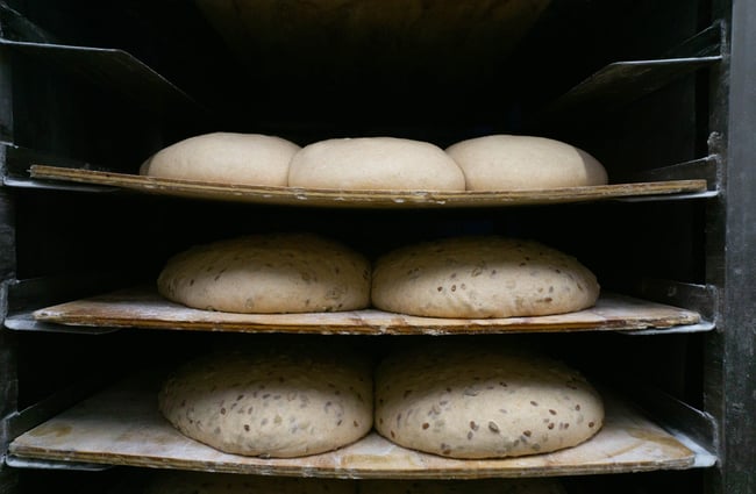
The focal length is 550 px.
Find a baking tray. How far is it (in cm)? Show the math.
Pixel: (372, 455)
Edges: (19, 436), (693, 459)
Size in the image = √((693 - 19)² + (459 - 436)²) = 674 px
Actual size ≈ 57.3 cm
Distance from the camera = focal length · actual size / size in the image = 550 · 57.3 / 674 = 46.8 cm
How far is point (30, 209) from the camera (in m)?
0.503
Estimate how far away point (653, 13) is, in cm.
56.2
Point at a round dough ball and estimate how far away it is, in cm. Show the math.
Pixel: (483, 401)
Edges: (376, 394), (601, 410)
Size in the image = √((601 - 376)² + (410 - 394)²) = 226 px
Actual size ≈ 20.2 cm
Distance from the camera = focal length · actual size / size in the image = 550 · 20.2 / 226 = 49.2 cm
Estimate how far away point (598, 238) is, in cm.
66.7
